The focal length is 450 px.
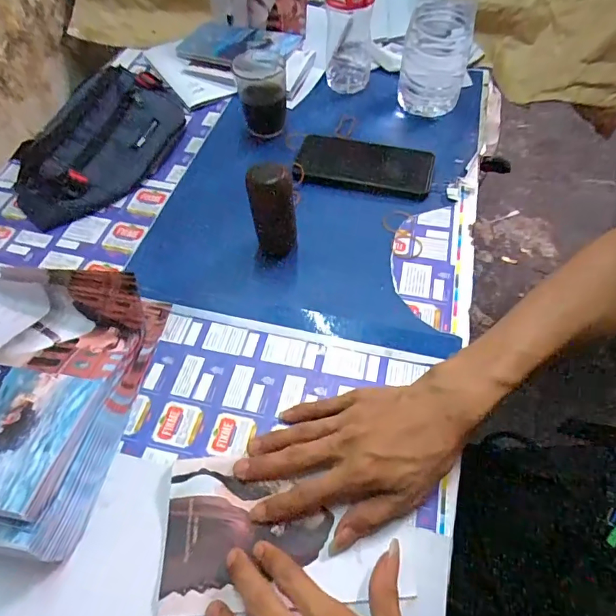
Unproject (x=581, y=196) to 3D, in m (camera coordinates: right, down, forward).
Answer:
(1.023, -0.417, 1.612)

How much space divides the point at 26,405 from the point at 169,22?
66.8 cm

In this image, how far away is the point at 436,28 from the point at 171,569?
2.029 feet

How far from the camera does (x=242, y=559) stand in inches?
12.65

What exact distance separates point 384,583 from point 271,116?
523 mm

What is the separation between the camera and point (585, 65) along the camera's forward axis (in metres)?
0.589

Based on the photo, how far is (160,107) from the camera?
59.0 cm

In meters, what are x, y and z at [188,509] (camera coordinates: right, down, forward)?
(-0.090, 0.151, 0.353)

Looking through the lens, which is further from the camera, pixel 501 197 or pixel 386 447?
pixel 501 197

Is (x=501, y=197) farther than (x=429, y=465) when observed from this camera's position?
Yes

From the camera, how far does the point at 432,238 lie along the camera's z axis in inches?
19.28

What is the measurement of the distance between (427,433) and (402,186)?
1.017ft

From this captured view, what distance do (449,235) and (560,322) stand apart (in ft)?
0.575

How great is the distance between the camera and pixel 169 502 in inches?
13.88

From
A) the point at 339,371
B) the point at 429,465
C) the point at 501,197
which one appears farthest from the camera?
the point at 501,197

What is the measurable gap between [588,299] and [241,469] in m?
0.304

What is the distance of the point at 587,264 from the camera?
1.212 feet

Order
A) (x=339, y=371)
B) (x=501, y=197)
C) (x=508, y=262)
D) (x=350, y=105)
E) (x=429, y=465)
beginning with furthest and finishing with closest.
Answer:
(x=501, y=197) → (x=508, y=262) → (x=350, y=105) → (x=339, y=371) → (x=429, y=465)

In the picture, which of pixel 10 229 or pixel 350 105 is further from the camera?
pixel 350 105

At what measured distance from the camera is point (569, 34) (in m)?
0.637

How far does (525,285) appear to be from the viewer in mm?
1371

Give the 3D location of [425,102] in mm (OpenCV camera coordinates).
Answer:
(160, -280, 588)

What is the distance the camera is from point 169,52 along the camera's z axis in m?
0.692
